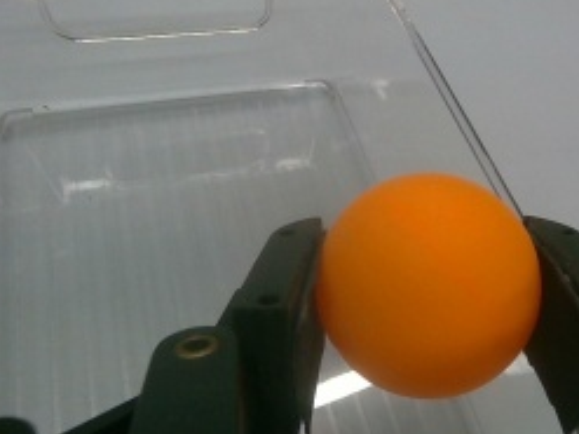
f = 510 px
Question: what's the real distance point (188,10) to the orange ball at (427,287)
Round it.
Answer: Straight line: 26cm.

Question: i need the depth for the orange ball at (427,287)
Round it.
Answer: Approximately 7cm.

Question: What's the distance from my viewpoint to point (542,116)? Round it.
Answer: Point (542,116) sits about 27cm away.

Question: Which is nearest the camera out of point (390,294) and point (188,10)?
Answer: Point (390,294), by the look of it.

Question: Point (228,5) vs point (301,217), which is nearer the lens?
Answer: Point (301,217) is closer to the camera.

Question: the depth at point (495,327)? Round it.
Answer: Roughly 7cm from the viewpoint.

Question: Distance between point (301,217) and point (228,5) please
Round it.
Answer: Estimated: 14cm.

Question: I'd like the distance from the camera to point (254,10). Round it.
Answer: Somewhere near 29cm.

